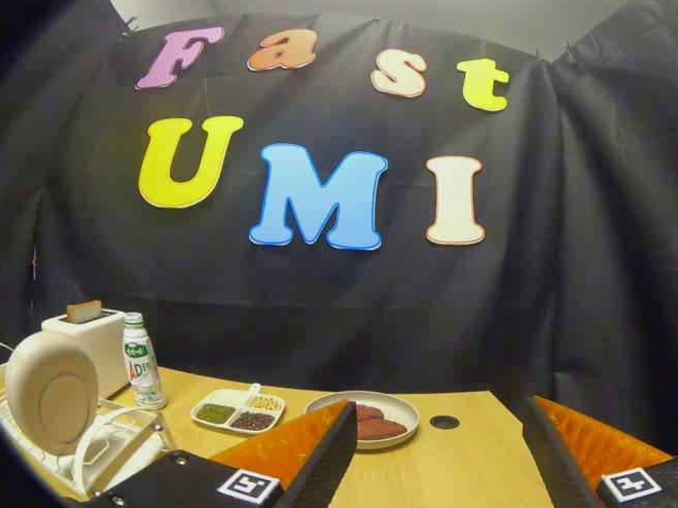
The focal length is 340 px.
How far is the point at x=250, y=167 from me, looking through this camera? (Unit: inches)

35.5

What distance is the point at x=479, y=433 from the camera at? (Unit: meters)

0.403

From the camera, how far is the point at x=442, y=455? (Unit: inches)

14.3

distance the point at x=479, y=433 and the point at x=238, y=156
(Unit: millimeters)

938

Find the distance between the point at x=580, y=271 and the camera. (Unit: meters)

0.752

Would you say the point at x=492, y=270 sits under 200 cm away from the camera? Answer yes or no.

yes

